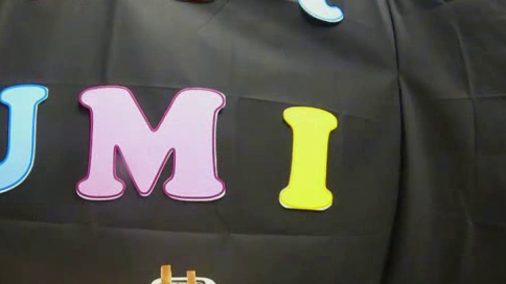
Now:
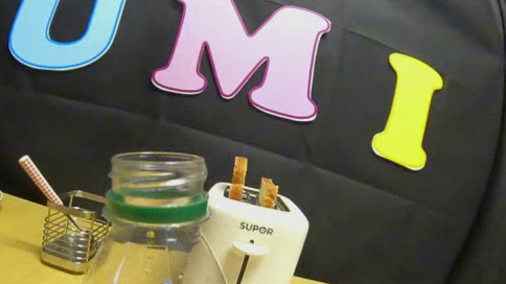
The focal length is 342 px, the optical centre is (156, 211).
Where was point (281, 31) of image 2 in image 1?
[182, 118]
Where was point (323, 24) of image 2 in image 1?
[219, 100]
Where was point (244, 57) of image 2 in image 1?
[152, 153]
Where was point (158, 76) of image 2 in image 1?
[81, 187]
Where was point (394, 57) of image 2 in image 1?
[288, 112]
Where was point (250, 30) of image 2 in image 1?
[153, 124]
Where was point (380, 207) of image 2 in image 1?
[299, 251]
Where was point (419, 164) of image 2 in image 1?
[327, 203]
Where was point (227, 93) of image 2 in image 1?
[144, 191]
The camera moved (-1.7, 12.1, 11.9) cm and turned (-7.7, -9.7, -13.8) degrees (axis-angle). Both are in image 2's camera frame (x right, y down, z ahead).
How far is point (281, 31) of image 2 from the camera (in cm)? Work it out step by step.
In image 1: (182, 118)
Lens distortion: too large to triangulate
Estimated depth ≈ 58.9 cm
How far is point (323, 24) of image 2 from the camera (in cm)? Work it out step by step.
In image 1: (219, 100)
Lens distortion: too large to triangulate
Estimated depth ≈ 56.6 cm
